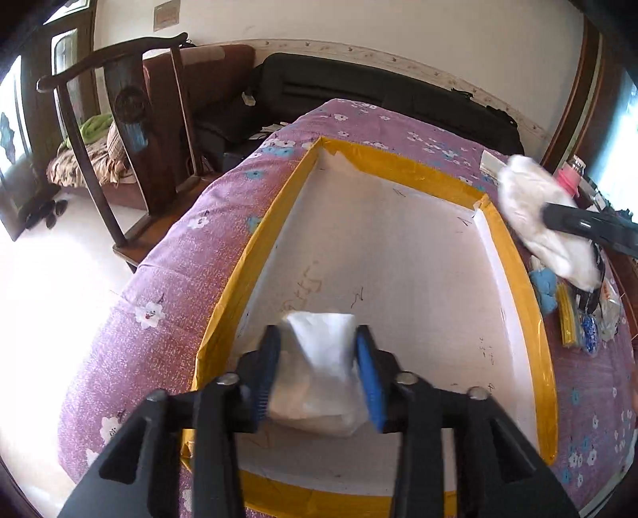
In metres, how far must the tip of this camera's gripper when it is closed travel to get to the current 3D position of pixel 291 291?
0.046

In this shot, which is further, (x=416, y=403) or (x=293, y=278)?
(x=293, y=278)

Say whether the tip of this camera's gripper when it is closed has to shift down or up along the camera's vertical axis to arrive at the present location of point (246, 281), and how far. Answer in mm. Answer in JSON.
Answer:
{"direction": "up", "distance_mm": 27}

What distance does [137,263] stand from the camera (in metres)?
0.476

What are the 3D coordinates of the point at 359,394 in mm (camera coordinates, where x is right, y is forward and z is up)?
(19, 101, -58)

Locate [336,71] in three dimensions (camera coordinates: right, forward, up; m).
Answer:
(0.113, 1.128, 1.189)

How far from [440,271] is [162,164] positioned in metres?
0.713

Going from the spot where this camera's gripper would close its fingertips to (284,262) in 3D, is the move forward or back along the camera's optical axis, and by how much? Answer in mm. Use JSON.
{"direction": "forward", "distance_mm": 53}

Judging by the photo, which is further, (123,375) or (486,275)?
(486,275)

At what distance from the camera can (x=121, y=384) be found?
0.098m

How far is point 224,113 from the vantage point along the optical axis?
1.060 metres

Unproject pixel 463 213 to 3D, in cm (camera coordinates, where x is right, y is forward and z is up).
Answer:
(19.3, 27.8, 7.2)

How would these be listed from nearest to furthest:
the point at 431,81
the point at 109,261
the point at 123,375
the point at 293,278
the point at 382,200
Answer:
the point at 123,375 → the point at 293,278 → the point at 382,200 → the point at 109,261 → the point at 431,81

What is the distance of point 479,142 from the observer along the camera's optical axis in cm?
116.8

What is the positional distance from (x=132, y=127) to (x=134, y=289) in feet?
1.849

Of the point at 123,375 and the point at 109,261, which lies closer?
the point at 123,375

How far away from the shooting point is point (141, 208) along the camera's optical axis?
3.908ft

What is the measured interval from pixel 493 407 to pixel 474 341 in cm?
13.1

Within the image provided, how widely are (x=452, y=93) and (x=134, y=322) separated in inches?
71.08

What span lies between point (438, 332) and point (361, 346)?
9.9cm

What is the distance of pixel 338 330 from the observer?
0.366 ft

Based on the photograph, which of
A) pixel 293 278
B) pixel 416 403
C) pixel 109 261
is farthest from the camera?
pixel 109 261

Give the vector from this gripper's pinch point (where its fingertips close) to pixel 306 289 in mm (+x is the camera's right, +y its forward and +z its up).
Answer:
(-8, 42, 20)

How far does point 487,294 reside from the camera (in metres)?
0.197

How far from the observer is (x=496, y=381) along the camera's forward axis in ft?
0.464

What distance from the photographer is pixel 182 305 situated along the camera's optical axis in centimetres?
14.1

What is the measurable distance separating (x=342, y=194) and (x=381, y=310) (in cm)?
13.9
